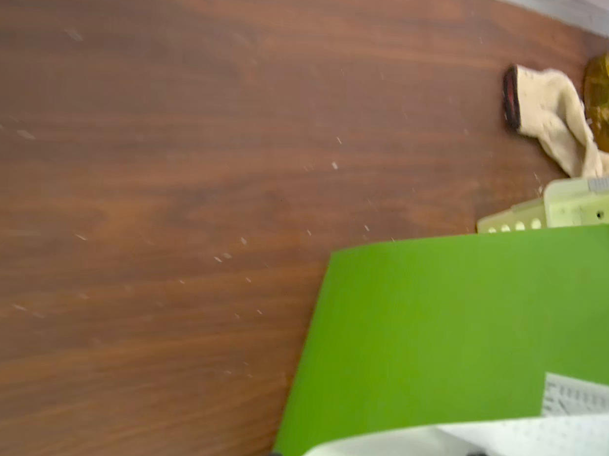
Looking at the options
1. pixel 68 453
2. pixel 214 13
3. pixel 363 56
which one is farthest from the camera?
pixel 363 56

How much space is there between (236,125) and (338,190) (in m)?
0.086

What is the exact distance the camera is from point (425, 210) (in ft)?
0.993

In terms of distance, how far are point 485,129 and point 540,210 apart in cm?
12.3

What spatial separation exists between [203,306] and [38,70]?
6.05 inches

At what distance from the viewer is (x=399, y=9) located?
326 mm

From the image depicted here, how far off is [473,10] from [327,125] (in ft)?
0.762

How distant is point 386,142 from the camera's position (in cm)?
30.0

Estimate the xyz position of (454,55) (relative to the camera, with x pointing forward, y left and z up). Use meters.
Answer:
(0.343, -0.159, 0.168)

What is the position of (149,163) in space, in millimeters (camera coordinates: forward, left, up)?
(241, 94, 36)

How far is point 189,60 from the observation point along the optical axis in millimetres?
260

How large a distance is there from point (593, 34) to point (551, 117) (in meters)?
0.206

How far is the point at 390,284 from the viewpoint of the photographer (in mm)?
191

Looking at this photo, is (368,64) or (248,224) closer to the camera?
(248,224)

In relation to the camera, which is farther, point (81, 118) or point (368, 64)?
point (368, 64)

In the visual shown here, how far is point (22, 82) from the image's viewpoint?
23.0 cm

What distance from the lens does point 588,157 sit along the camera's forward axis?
13.72 inches

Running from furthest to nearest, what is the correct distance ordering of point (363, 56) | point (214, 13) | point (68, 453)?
point (363, 56)
point (214, 13)
point (68, 453)

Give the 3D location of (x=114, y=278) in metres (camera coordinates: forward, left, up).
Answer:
(0.225, 0.110, -0.031)

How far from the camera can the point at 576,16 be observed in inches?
16.51

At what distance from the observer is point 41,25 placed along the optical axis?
0.238 metres

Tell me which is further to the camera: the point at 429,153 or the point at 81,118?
the point at 429,153

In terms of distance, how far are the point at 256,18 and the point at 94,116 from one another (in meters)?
0.130
